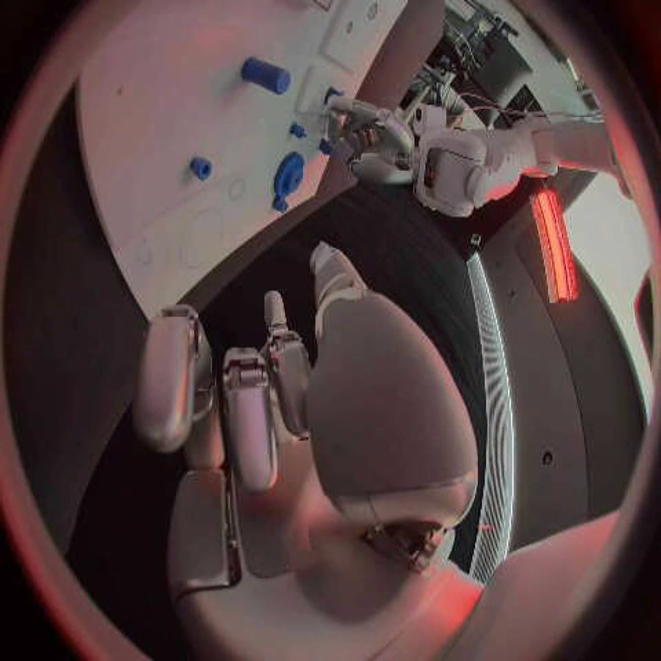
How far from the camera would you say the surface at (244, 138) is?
I'd estimate 5.4 inches.
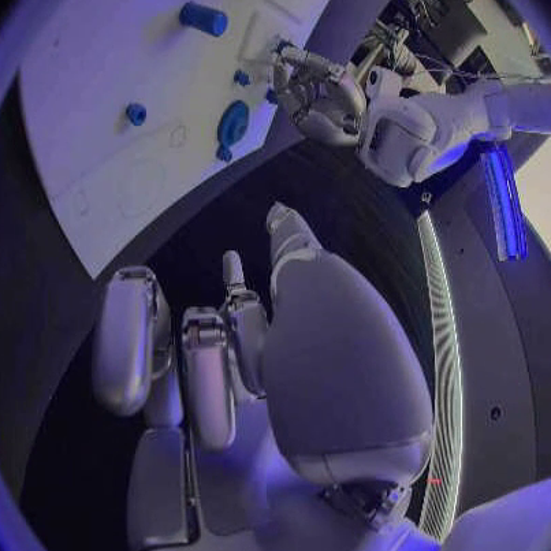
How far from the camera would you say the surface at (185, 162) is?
I'd estimate 8.5 inches.
